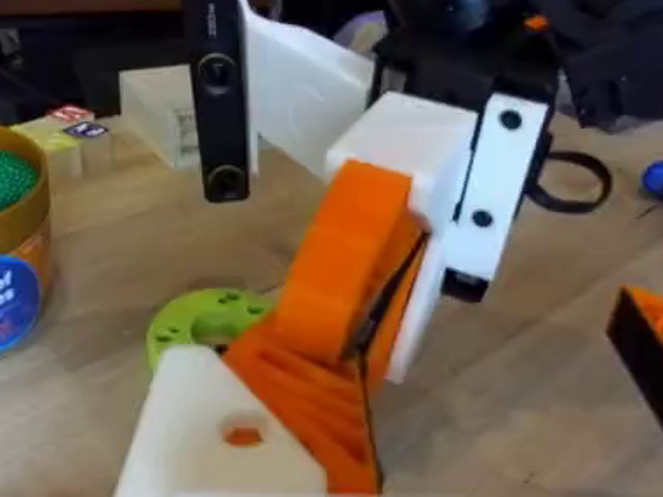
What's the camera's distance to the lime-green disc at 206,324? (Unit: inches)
16.2 in

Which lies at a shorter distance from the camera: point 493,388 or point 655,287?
point 493,388

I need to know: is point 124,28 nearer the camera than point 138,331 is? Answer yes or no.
no

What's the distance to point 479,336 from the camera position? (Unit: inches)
17.9 in

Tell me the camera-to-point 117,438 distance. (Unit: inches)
13.5 in

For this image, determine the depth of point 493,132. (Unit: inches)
7.8 in

